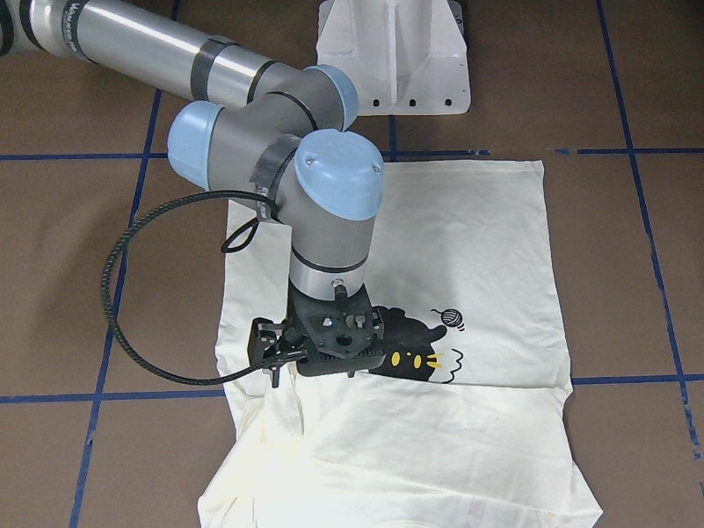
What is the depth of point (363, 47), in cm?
102.4
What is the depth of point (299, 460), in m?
0.782
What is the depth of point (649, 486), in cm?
78.9
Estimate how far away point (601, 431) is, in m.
0.817
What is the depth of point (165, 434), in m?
0.791
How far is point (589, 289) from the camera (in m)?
0.916
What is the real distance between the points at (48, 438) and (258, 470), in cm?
27.8
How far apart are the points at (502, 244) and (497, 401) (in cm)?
25.0
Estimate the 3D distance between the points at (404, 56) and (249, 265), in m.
0.433
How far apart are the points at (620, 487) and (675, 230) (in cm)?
42.2
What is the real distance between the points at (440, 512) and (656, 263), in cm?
49.7
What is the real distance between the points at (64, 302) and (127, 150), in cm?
27.0
